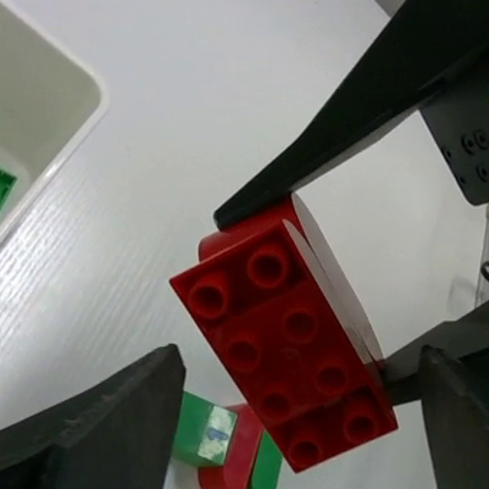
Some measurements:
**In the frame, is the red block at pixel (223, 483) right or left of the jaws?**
Left

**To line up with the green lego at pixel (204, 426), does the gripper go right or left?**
Left

